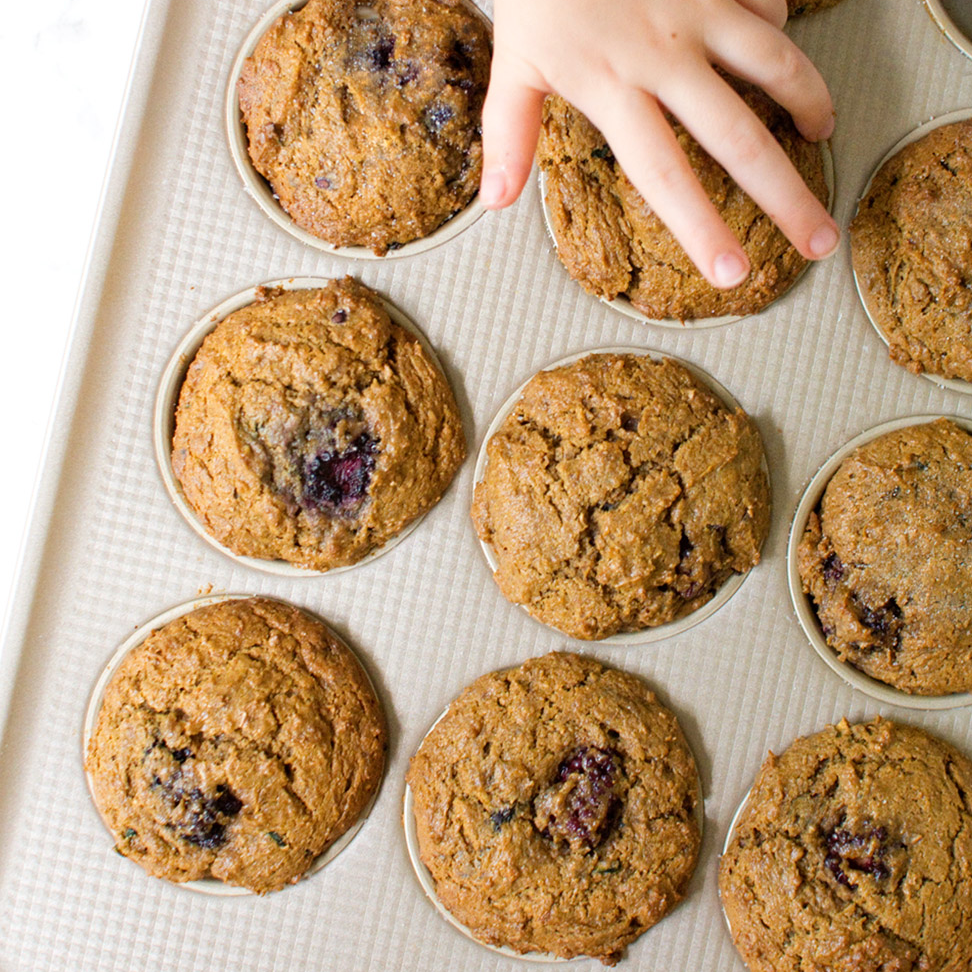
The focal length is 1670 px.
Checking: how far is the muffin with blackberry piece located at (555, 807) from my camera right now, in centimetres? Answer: Approx. 40.1 cm
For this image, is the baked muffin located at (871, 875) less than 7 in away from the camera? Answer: No
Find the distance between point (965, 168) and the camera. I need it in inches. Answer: Approx. 16.1 in
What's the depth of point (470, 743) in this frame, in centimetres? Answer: Approx. 40.0 cm
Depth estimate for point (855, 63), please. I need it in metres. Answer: Approx. 0.417 m
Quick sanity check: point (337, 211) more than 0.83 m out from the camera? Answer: No
